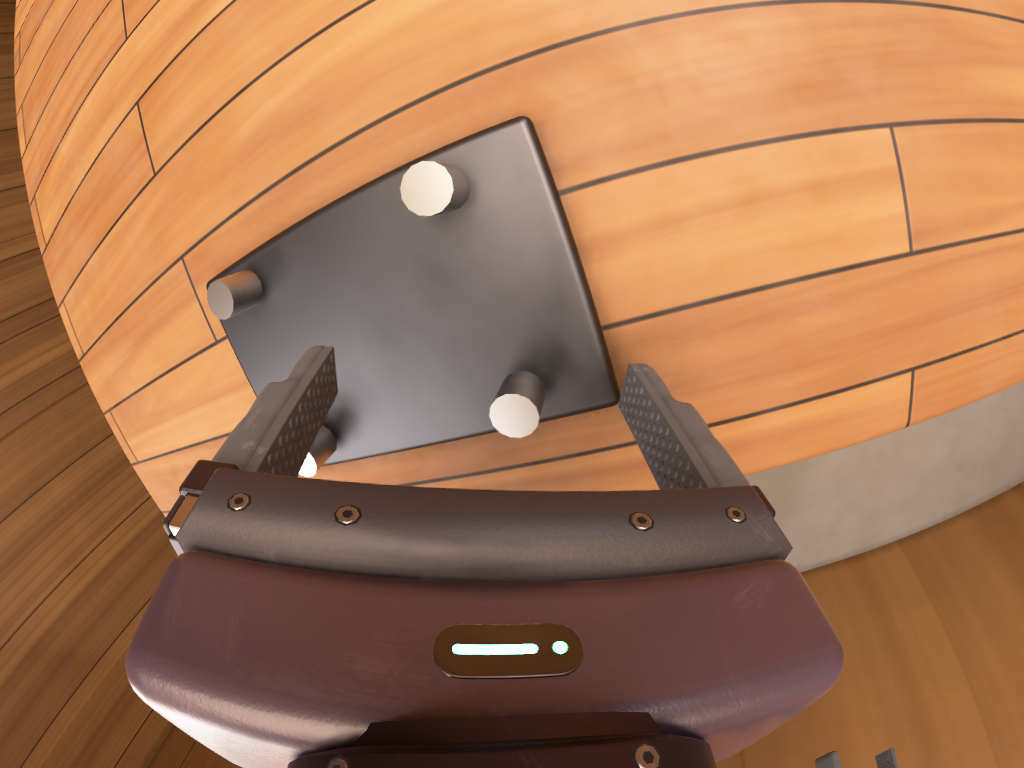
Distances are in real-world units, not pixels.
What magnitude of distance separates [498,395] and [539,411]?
0.68 inches

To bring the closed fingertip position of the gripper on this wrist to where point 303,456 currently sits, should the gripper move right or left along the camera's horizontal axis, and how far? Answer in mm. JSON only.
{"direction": "left", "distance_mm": 52}

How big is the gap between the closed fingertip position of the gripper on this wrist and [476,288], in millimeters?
40

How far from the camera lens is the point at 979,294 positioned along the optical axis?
0.132 metres

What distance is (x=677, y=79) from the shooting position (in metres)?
0.135

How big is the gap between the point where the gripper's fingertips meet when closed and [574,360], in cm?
4.4

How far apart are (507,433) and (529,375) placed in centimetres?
2.7

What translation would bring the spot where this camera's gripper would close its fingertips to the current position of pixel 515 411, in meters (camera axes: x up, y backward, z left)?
(-0.013, -0.008, -0.013)

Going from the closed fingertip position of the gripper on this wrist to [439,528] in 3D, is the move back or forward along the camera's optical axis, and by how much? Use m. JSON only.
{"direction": "back", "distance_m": 0.096}

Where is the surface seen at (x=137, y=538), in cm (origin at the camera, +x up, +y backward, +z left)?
(-72.6, -144.7, 176.1)

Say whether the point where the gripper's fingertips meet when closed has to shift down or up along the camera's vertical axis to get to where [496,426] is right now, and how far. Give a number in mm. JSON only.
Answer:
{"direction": "down", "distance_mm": 20}

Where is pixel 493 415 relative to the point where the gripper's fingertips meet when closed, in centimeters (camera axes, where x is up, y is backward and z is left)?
(-1.5, -1.1, -0.4)

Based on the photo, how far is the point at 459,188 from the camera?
14.6cm

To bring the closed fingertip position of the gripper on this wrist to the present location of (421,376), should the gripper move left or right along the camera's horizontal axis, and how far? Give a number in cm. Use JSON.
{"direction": "left", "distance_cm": 3.1}

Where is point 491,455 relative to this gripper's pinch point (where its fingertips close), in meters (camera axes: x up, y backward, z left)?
(-0.039, -0.061, -0.001)

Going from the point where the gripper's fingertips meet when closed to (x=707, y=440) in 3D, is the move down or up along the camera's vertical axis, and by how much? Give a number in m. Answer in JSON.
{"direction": "down", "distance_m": 0.019}

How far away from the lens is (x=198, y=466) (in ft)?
0.270

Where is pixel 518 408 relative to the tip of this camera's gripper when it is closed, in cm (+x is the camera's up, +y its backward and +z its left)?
(-1.2, -0.7, -1.4)

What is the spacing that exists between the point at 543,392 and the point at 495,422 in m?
0.025

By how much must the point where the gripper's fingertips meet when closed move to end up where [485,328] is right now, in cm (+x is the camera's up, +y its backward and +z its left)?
(2.1, -2.3, 0.0)
